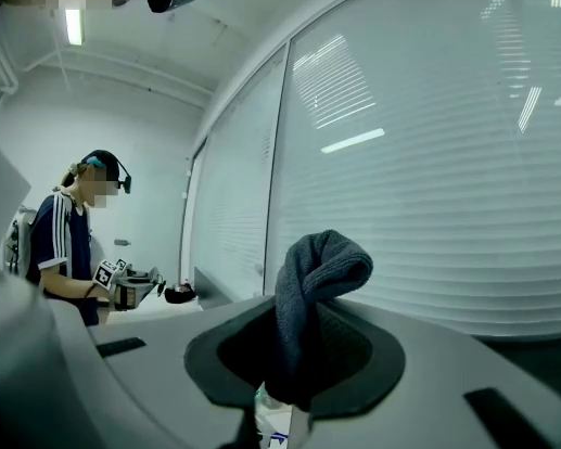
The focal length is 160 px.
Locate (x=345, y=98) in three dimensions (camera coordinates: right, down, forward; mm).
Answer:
(175, -352, 358)

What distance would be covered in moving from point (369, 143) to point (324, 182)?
0.469 ft

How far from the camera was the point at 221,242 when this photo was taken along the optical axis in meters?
0.879

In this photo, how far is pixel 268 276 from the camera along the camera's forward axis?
53.1 centimetres

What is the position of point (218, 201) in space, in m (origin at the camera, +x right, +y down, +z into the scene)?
(-0.390, -0.143, 1.000)

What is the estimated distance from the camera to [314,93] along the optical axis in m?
0.456

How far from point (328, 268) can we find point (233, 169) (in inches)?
35.48

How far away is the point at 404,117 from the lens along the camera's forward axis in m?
0.243

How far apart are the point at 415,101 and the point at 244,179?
2.275 ft

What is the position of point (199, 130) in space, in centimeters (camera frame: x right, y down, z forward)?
(-134.5, -148.4, 229.2)

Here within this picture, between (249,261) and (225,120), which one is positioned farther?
(225,120)

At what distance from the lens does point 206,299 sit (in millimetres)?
914

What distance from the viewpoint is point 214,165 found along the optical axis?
1222 millimetres

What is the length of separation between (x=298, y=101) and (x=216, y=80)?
278.8 centimetres

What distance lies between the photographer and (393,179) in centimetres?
26.7

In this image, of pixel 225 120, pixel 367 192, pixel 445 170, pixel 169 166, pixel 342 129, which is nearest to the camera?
pixel 445 170

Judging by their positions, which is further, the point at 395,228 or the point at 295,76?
the point at 295,76

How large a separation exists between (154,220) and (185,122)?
5.750ft

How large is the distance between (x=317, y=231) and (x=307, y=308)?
320 mm

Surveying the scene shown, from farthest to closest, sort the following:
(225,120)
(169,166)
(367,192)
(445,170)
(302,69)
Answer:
(169,166) > (225,120) > (302,69) > (367,192) > (445,170)

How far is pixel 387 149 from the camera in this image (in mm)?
275

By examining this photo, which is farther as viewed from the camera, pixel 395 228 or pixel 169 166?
pixel 169 166

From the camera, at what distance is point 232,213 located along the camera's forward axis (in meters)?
0.805
